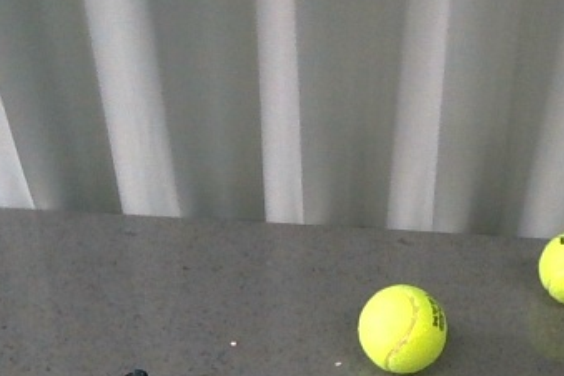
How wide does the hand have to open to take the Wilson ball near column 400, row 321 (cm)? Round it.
The Wilson ball near column 400, row 321: about 7 cm.
